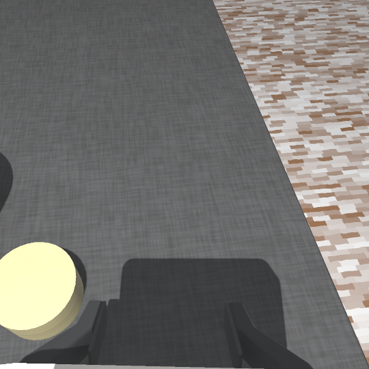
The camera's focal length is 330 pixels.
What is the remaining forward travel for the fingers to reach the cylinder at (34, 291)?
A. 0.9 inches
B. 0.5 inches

A.

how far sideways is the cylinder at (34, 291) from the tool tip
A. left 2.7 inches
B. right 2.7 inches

A.

